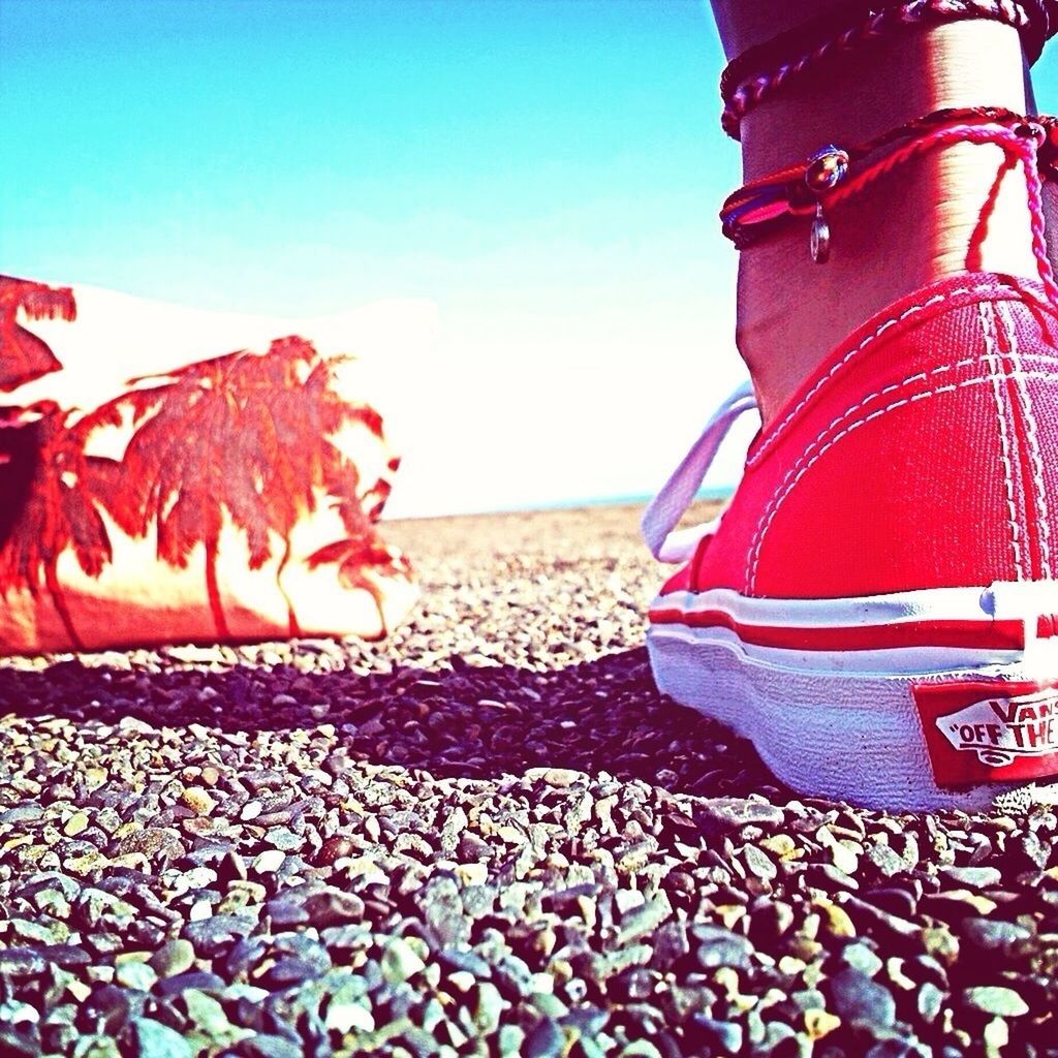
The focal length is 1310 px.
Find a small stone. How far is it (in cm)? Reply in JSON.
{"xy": [739, 812], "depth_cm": 19.6}
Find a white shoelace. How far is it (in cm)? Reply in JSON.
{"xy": [691, 486], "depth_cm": 27.5}
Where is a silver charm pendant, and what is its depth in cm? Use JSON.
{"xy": [819, 186], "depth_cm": 20.3}
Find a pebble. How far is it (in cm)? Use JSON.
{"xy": [863, 1000], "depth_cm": 15.9}
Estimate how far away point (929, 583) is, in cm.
18.8
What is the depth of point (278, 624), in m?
0.356
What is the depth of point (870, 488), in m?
0.196
